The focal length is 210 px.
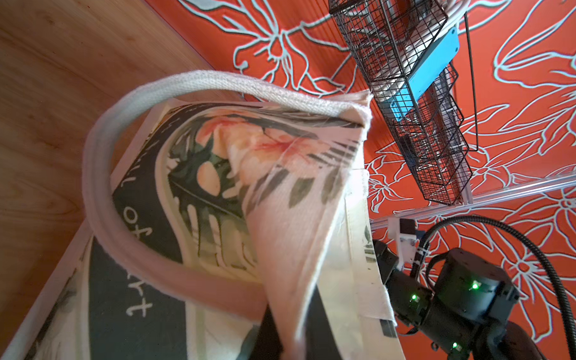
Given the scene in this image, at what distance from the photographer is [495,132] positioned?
23.04 inches

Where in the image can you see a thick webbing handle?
(108, 170)

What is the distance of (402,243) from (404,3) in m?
0.398

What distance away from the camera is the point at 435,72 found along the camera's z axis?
0.365 meters

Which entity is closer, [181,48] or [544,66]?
[181,48]

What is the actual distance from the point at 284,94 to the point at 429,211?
1.022m

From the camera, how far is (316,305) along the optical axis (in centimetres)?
7.3

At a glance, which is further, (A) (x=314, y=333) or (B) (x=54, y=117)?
(B) (x=54, y=117)

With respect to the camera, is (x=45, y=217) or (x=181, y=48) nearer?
(x=45, y=217)

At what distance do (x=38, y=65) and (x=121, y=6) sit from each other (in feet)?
0.553

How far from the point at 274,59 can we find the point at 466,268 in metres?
0.471

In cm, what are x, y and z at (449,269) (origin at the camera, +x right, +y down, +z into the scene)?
(21.5, 11.1, 28.7)

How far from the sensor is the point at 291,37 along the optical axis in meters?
0.422

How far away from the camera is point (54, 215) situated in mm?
211

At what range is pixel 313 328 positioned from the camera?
6.6 centimetres

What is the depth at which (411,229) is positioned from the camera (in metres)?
0.408

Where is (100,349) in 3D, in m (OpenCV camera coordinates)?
(-0.106, 0.089, 0.126)

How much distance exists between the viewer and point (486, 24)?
38.1 centimetres
